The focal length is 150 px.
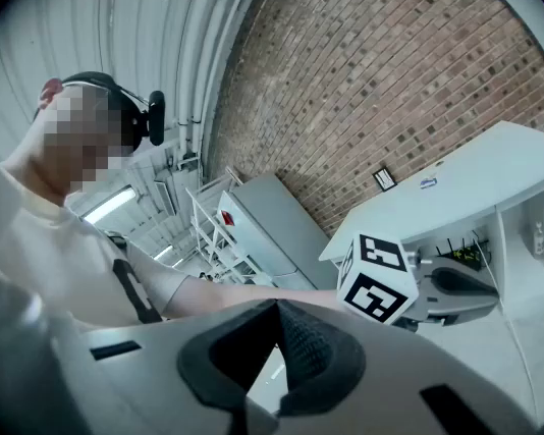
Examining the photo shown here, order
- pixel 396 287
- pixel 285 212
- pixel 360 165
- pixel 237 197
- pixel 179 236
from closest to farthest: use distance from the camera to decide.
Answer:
pixel 396 287 → pixel 360 165 → pixel 237 197 → pixel 285 212 → pixel 179 236

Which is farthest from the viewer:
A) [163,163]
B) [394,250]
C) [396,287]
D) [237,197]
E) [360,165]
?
[163,163]

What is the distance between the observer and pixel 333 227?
57.55 inches

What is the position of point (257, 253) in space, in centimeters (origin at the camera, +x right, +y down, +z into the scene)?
(-14.3, 34.0, 144.4)

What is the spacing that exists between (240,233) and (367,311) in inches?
53.07

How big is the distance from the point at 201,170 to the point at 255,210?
176.5 cm

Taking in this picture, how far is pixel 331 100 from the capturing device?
867 mm

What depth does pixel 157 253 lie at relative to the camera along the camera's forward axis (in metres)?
4.306

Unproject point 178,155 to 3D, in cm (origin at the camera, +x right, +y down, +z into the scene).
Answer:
(-128.1, -86.0, 189.1)

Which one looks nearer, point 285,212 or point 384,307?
point 384,307

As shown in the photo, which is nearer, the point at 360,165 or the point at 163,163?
the point at 360,165

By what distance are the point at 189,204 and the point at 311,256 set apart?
118.95 inches

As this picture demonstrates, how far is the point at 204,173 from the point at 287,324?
308.1 cm

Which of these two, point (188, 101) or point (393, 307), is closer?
point (393, 307)

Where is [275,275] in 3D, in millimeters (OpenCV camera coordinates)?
(33, 582, 1481)

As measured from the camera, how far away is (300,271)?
1.207 meters

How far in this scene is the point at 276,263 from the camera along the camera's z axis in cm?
131.1

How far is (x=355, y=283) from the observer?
0.437ft

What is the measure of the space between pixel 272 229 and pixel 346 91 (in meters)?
1.132

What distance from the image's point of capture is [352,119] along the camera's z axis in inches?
33.59

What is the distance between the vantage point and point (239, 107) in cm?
139.5

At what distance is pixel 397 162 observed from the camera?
2.621 feet

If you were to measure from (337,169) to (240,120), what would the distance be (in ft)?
3.693
